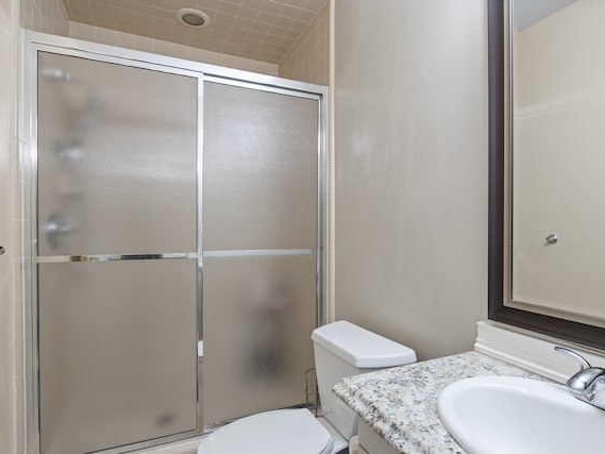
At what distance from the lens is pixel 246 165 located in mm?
1792

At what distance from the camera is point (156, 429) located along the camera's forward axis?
1634 millimetres

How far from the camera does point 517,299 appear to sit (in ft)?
2.90

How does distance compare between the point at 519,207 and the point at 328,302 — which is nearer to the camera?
the point at 519,207

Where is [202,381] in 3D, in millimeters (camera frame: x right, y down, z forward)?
(-503, 778, 1705)

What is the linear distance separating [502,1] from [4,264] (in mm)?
1846

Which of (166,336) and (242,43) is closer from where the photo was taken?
(166,336)

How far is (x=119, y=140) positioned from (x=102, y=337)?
0.90 metres

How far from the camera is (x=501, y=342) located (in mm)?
893

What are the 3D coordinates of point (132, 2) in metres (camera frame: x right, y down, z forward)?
(-0.97, -1.28, 1.94)

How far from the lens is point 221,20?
2.09m

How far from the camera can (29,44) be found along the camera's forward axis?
4.67ft

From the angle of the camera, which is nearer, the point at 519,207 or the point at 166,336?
the point at 519,207

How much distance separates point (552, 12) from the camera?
0.80 meters

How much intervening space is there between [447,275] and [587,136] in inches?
21.4

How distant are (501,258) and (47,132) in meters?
1.81

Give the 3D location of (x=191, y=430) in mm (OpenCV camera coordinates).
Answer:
(-551, 1015, 1689)

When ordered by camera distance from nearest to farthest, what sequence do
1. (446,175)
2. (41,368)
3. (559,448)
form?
(559,448) → (446,175) → (41,368)

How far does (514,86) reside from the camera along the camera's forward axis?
35.0 inches

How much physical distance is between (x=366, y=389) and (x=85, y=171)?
149cm

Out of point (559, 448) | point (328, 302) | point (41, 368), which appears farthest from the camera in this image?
point (328, 302)

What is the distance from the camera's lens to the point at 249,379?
181 cm

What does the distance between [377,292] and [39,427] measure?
1561 mm
